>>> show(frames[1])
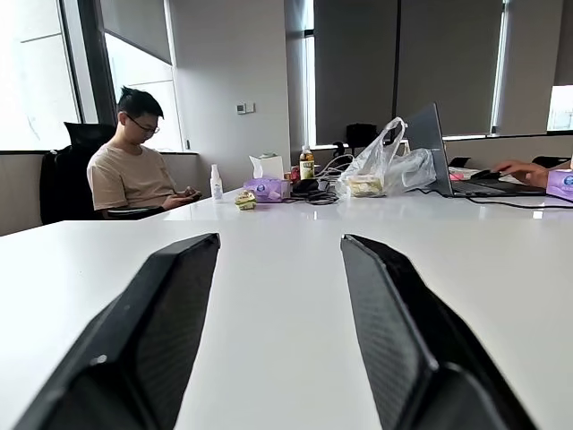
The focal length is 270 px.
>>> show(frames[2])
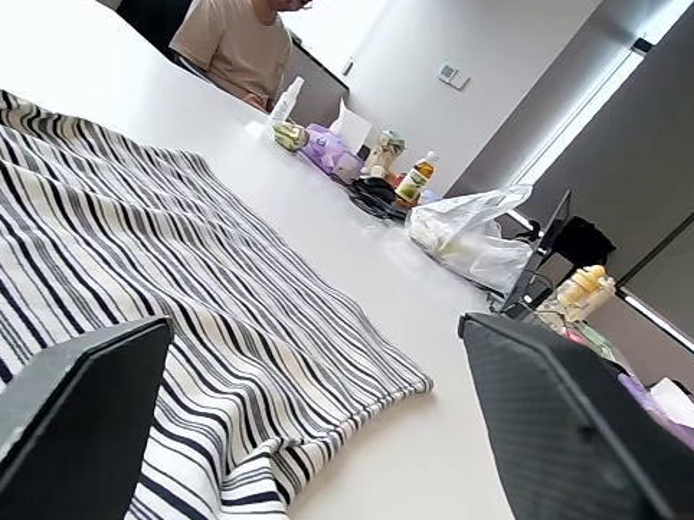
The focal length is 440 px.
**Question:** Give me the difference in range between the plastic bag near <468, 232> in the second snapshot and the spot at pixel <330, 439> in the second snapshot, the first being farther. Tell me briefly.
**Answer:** About 0.703 m.

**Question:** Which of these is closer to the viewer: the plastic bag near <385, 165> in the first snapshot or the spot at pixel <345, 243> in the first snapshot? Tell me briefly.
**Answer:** Going with the spot at pixel <345, 243> in the first snapshot.

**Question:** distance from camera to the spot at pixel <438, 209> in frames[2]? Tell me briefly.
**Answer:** Roughly 0.931 m.

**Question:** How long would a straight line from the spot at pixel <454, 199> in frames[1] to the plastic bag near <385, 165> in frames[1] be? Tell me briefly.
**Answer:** That's roughly 0.204 m.

